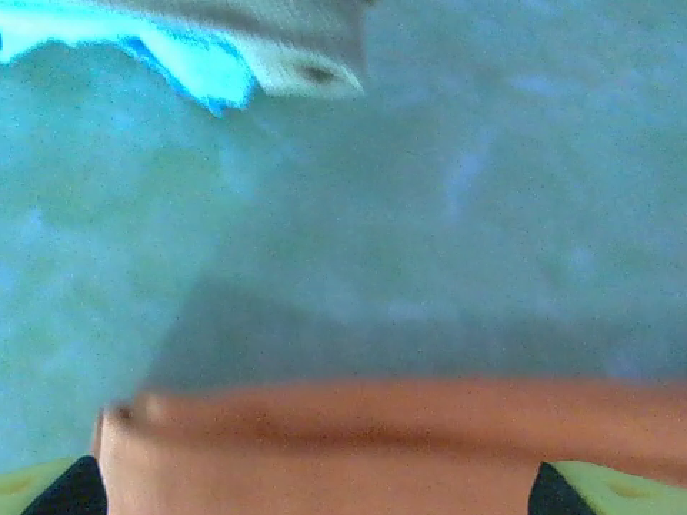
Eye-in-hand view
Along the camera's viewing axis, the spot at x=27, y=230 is 0.189m out.
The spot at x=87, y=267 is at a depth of 0.191m.
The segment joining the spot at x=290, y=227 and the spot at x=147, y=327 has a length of 0.062m.
